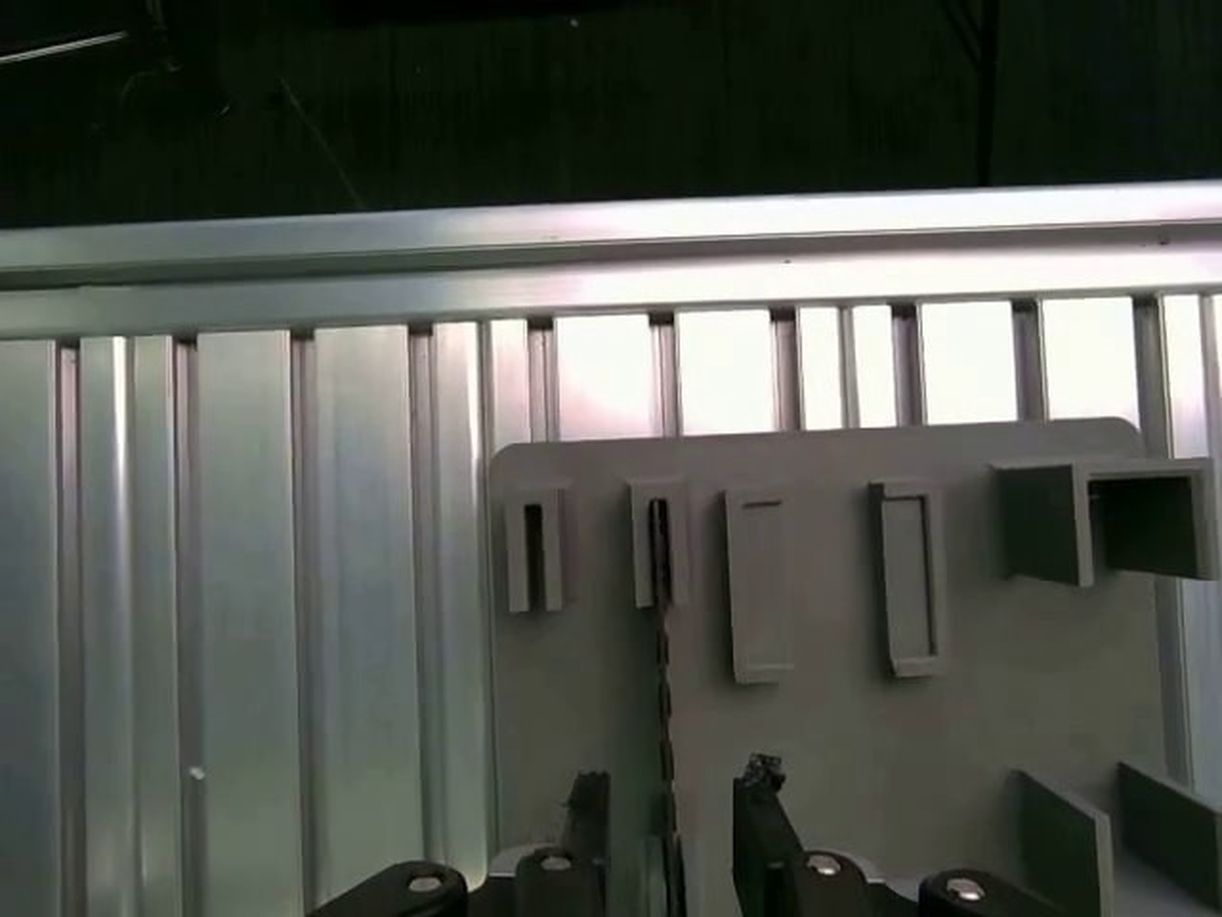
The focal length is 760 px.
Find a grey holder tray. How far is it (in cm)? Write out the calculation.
Location: (909, 616)
Edge pixels: (496, 683), (1158, 666)
Apparent size = √((1158 - 496)² + (683 - 666)²) = 662 px
Physical size ≈ 20.9 cm
Distance from the camera = focal length × physical size / apparent size = 760 × 20.9 / 662 = 24.0 cm
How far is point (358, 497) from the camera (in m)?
0.245
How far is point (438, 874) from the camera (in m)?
0.112
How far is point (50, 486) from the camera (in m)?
0.245
